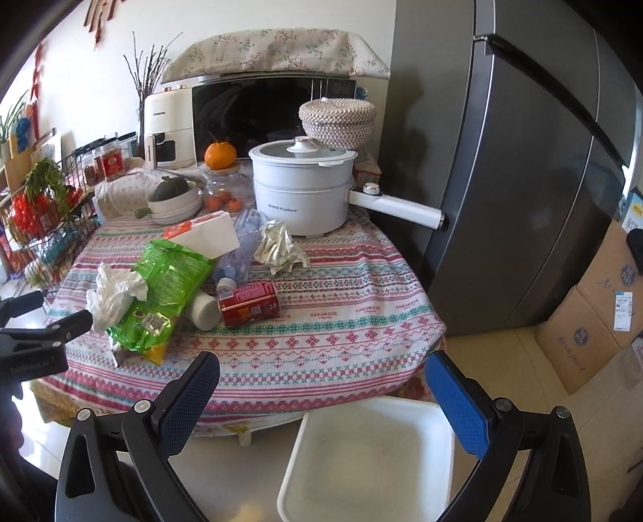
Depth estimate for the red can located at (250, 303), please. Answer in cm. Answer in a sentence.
The red can located at (250, 303) sits 31.8 cm from the camera.

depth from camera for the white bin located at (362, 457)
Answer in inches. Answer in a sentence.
Relative to the camera, the white bin located at (362, 457) sits at a depth of 14.7 in.

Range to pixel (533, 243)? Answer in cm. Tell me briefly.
The distance between the lens and pixel (533, 243) is 47.6 cm.

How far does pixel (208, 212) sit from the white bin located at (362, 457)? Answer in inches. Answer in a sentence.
Taking depth into account, the white bin located at (362, 457) and pixel (208, 212) are 27.1 in apart.

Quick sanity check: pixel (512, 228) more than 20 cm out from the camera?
yes

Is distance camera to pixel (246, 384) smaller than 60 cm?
yes

